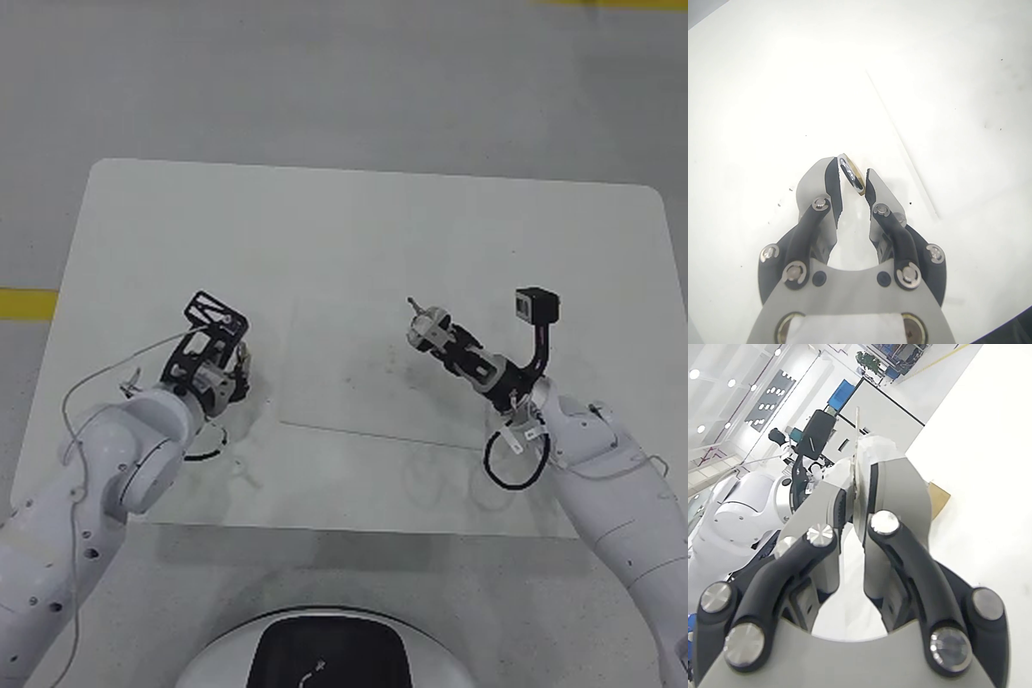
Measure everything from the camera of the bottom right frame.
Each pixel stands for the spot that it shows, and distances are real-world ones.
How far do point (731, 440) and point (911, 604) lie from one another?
8.03 m

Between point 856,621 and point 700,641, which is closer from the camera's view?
point 700,641

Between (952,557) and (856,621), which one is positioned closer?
(952,557)

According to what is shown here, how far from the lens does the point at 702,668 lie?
7.1 centimetres

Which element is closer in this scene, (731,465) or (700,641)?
(700,641)

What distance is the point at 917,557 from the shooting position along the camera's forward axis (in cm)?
9.0

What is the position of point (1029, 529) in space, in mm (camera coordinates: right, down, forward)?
(145, 10, 253)

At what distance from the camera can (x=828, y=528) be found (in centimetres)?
9.9

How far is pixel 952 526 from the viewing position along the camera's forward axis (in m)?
0.37

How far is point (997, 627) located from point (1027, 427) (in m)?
0.32

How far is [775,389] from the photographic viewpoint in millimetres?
6378

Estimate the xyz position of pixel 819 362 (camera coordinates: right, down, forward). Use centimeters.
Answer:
(-91.6, -375.3, 622.7)

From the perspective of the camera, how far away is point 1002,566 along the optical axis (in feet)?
0.86

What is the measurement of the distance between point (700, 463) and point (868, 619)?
296.69 inches

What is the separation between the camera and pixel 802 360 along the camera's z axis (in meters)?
6.26

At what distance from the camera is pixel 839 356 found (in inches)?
239.15

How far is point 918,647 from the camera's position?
0.238ft

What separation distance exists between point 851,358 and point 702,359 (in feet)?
10.84

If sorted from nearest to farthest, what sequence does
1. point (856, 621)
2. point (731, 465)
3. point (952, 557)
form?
1. point (952, 557)
2. point (856, 621)
3. point (731, 465)

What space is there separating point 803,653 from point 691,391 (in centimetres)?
646.1

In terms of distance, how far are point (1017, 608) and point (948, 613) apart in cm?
18.4

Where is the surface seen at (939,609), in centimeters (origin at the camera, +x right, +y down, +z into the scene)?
(2.0, 2.3, 7.7)

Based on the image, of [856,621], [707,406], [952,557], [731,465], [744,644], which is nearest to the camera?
[744,644]
